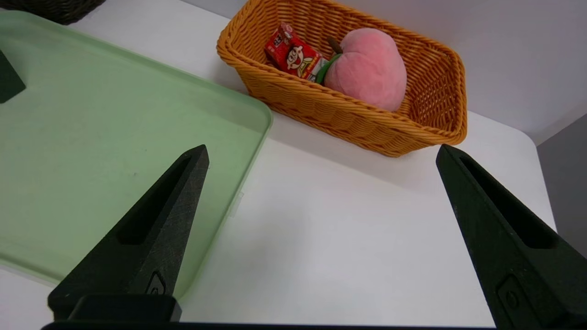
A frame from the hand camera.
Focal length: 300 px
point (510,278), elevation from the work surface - 23 centimeters
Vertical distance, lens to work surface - 29 centimeters
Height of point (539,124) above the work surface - 2 centimeters
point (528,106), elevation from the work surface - 4 centimeters
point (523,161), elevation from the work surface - 0 centimeters
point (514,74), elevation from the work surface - 8 centimeters
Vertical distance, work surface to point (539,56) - 11 centimeters
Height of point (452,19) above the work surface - 12 centimeters
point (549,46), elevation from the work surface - 13 centimeters
